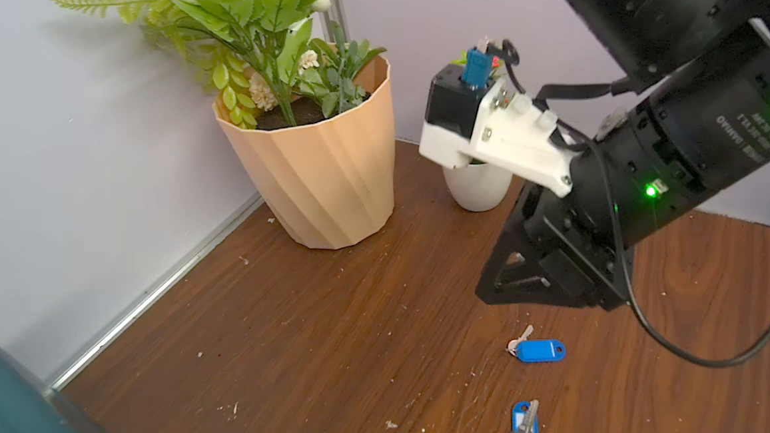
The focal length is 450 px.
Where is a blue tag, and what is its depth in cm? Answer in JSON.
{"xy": [533, 350], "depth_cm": 44.3}
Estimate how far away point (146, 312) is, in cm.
53.4
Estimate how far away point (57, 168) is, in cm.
44.5
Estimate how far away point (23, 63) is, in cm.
39.9
